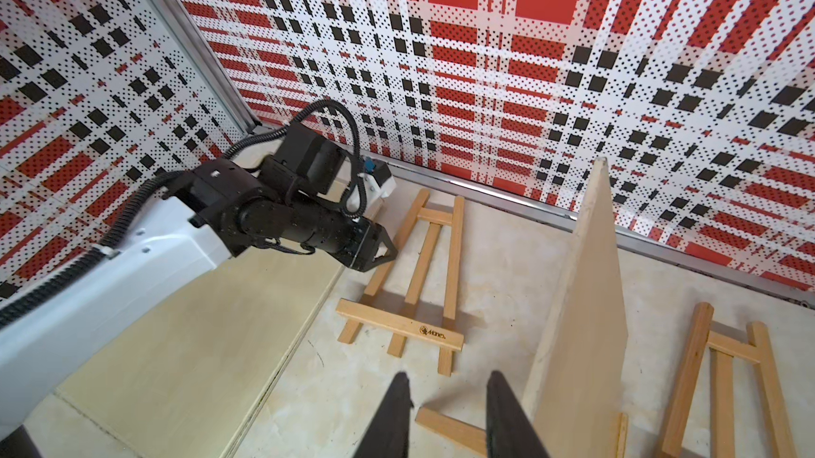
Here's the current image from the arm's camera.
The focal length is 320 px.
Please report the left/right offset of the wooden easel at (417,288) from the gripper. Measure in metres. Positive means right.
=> -0.04
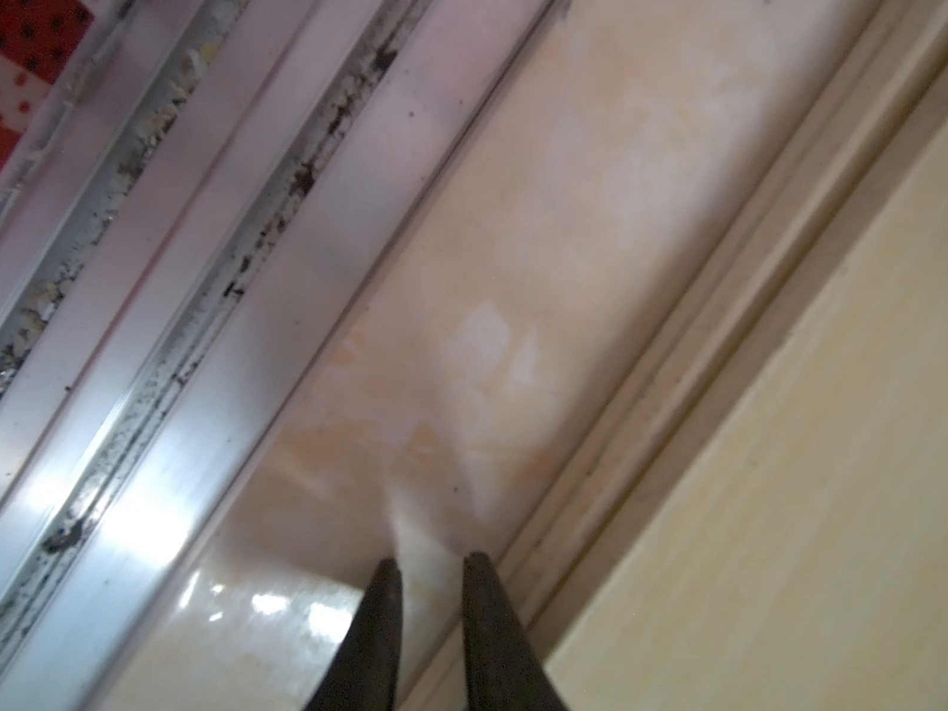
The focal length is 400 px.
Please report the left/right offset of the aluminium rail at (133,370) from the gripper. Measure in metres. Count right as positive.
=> -0.07
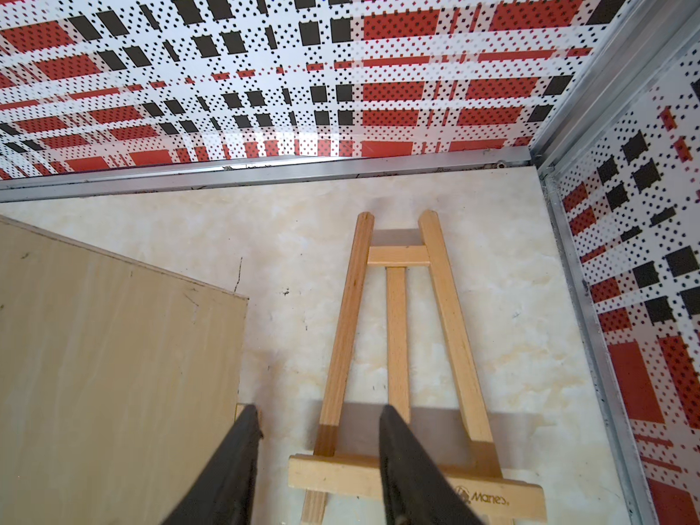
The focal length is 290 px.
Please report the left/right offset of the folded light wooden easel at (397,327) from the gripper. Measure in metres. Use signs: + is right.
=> 0.08
